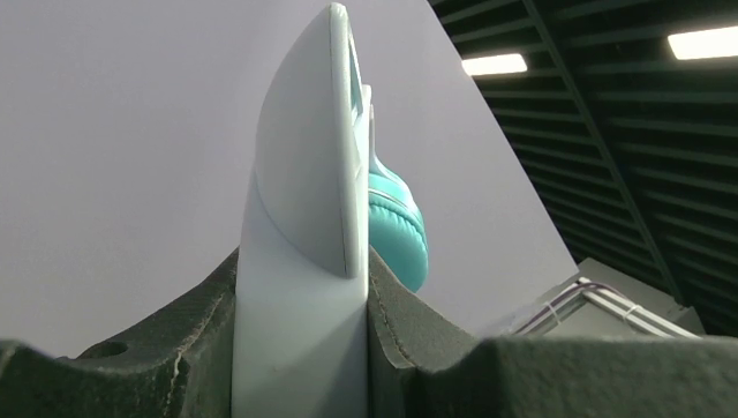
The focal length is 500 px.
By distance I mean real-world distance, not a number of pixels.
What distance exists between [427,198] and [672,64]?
1.76m

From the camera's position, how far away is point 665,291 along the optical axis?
3.14 metres

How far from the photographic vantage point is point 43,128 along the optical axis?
722mm

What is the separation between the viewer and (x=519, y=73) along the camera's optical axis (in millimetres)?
3093

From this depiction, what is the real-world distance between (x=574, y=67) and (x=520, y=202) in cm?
201.4

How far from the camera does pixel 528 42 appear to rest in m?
2.84

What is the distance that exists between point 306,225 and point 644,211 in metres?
3.19

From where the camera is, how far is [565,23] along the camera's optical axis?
246.2 cm

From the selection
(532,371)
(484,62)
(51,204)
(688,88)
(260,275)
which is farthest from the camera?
(484,62)

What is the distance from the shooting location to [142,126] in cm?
75.6

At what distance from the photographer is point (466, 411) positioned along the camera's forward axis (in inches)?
1.46

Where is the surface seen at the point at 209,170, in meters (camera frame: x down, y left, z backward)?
(-0.063, 0.262, -0.796)

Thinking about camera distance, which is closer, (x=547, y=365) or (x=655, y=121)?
(x=547, y=365)

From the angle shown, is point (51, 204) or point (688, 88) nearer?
point (51, 204)

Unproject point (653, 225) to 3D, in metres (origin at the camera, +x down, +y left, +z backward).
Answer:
(0.091, -1.586, -2.919)

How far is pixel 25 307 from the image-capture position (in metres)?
0.77

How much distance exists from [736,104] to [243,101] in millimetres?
2072

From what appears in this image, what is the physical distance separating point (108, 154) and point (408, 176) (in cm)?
48.9

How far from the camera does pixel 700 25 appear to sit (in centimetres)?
183.4

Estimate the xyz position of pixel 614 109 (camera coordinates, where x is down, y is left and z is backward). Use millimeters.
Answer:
(-504, -1225, -2579)

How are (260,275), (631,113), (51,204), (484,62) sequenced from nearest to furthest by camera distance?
(260,275) < (51,204) < (631,113) < (484,62)

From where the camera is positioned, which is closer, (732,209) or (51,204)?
(51,204)

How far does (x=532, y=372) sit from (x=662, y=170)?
9.525 feet
